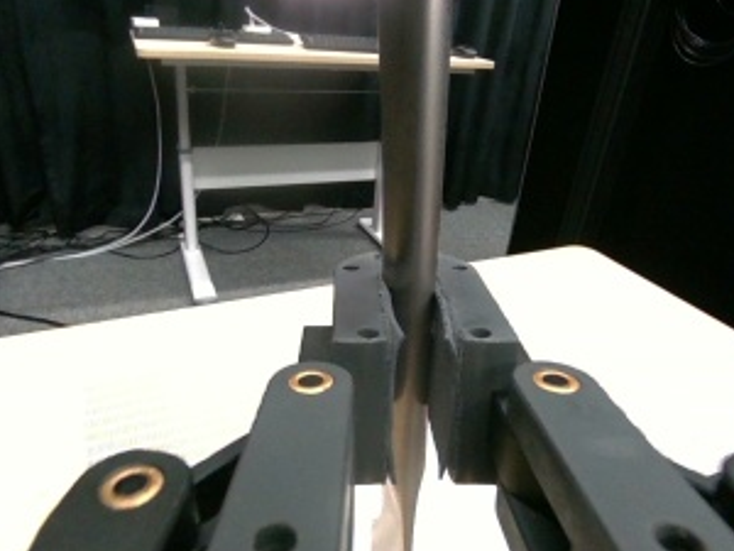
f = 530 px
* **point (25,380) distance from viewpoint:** 0.39 m
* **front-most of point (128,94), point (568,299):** point (568,299)
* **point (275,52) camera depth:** 1.37 m
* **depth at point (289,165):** 1.85 m
